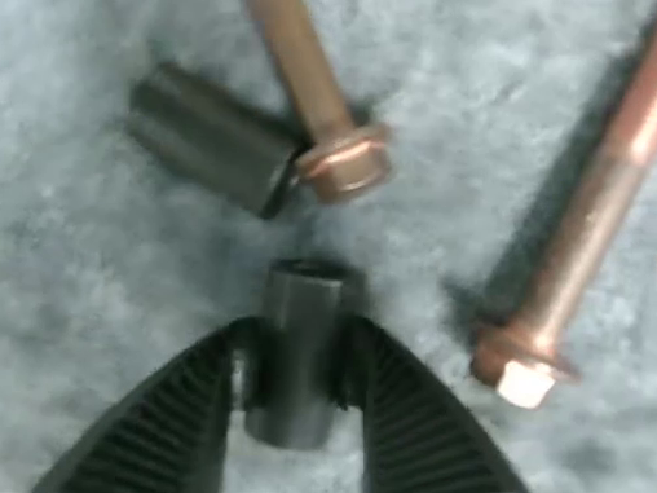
### Which is farther away in this picture, the surface at <281, 133> or the surface at <82, 483>?
surface at <281, 133>

### Distance, the nearby bolt at <299, 56> to the sleeve at <305, 303> (centimeters)? Leave out the unit.
4.6

### Estimate, in the real 3D scene, the distance from the surface at <462, 436> to the surface at <281, 133>. (Unit: centimeters) Leave out the unit.
6.0

### The nearby bolt at <299, 56> is how far from the camera (centimeters)? Leave out the unit.
10.7

